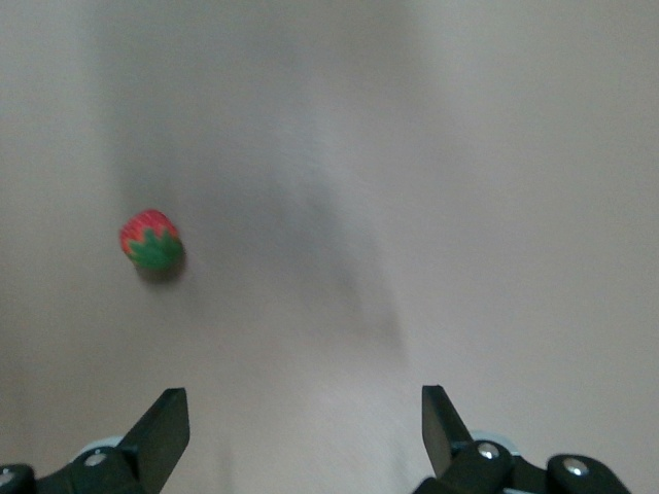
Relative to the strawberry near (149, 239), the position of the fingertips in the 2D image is lower.
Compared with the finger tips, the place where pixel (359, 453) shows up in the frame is lower.
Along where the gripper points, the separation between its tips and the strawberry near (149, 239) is 59 mm.
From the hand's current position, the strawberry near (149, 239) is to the left.
